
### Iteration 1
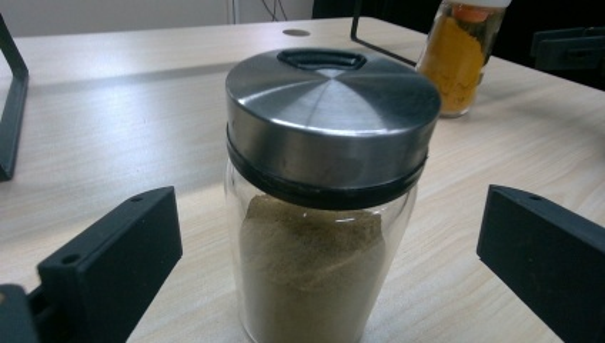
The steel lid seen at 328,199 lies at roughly 85 millimeters from the camera.
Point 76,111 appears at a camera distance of 309 millimeters.
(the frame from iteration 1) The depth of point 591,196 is 272 millimeters.

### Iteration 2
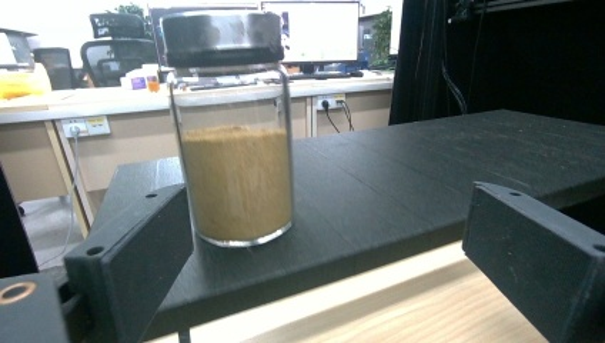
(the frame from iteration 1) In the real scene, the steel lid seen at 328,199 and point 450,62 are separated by 339 millimeters, point to point.

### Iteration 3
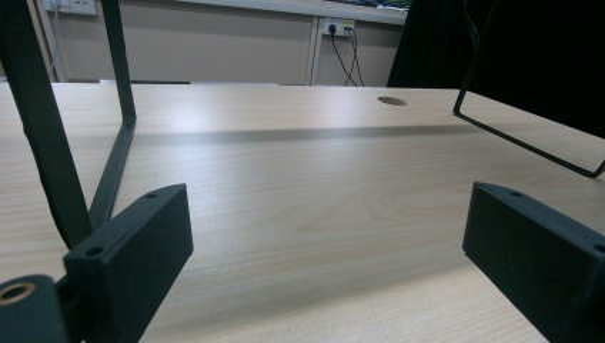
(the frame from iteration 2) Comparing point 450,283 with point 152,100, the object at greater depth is point 152,100.
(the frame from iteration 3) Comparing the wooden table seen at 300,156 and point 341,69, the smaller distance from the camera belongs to the wooden table seen at 300,156.
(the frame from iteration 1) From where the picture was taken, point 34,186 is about 223 millimeters away.
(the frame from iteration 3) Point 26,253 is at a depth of 152 millimeters.
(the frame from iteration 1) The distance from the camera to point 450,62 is 352 millimeters.
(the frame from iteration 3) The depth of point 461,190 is 249 millimeters.
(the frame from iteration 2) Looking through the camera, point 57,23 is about 2650 millimeters away.
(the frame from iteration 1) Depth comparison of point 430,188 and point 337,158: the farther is point 430,188.
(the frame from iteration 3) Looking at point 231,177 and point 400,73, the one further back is point 400,73.
